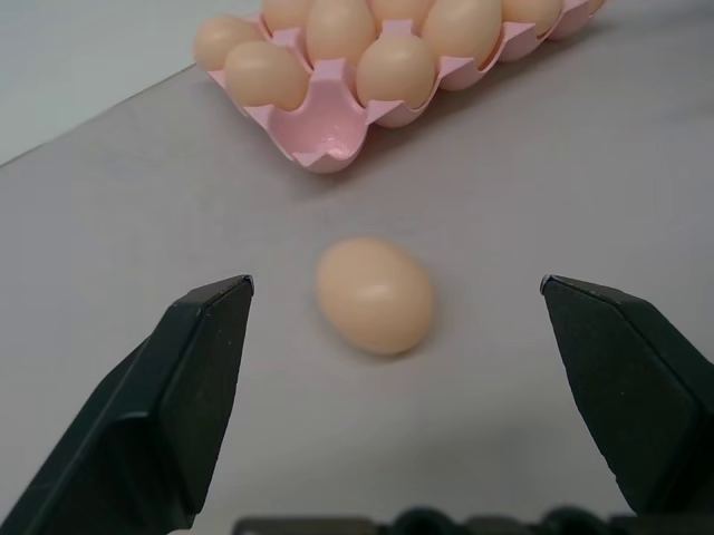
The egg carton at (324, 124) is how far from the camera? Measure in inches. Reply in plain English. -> Close to 9.1 in.
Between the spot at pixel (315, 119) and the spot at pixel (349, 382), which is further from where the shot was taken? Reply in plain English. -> Farther: the spot at pixel (315, 119)
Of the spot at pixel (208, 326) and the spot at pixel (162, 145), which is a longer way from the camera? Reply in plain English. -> The spot at pixel (162, 145) is farther.
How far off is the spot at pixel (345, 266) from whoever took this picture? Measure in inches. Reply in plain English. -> Close to 6.1 in.
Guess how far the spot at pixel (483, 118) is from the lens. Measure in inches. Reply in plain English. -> I'd say 9.5 in.
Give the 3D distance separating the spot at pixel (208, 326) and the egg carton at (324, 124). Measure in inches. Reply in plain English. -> Somewhere around 7.1 in.
